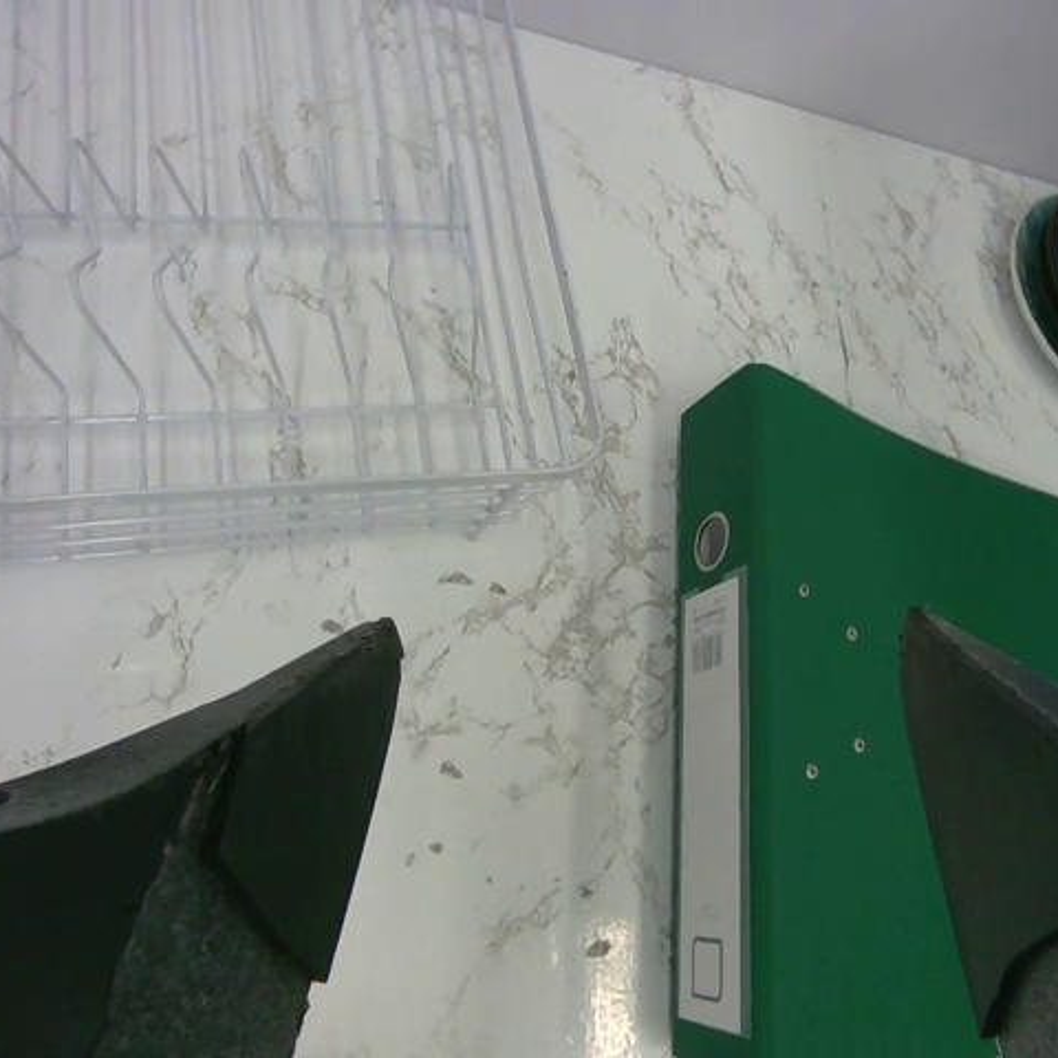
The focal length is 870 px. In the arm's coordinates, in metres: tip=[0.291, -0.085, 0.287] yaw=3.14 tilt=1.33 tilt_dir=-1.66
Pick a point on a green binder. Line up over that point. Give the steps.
Green binder: pixel (823, 523)
Where the gripper would land: (451, 820)
Offset right in the image: about 0.159 m
Offset up in the image: about 0.137 m
Image right, in the arm's axes = (cos(yaw), sin(yaw)) = (cos(3.14), sin(3.14)) = (-1.000, 0.002)
Image up, in the arm's axes = (-sin(yaw), cos(yaw)) = (-0.002, -1.000)
Move = offset right * image right + offset up * image up = 0.159 * (-1.000, 0.002) + 0.137 * (-0.002, -1.000) = (-0.159, -0.137) m
Target = tip + move = (0.291, -0.085) + (-0.159, -0.137) = (0.132, -0.222) m
Length of the move = sqrt((-0.159)^2 + (-0.137)^2) = 0.210 m
Lined up before moving (within 0.02 m)? 0.210 >= 0.02, so no
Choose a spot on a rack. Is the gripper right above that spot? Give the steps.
Rack: pixel (254, 285)
Where the gripper would land: (451, 820)
Offset right in the image: about -0.126 m
Offset up in the image: about 0.259 m
Image right, in the arm's axes = (cos(yaw), sin(yaw)) = (cos(3.14), sin(3.14)) = (-1.000, 0.002)
Image up, in the arm's axes = (-sin(yaw), cos(yaw)) = (-0.002, -1.000)
Move = offset right * image right + offset up * image up = -0.126 * (-1.000, 0.002) + 0.259 * (-0.002, -1.000) = (0.125, -0.259) m
Target = tip + move = (0.291, -0.085) + (0.125, -0.259) = (0.416, -0.344) m
Length of the move = sqrt(0.125^2 + (-0.259)^2) = 0.288 m
Lined up (within 0.02 m)? 0.288 >= 0.02, so no
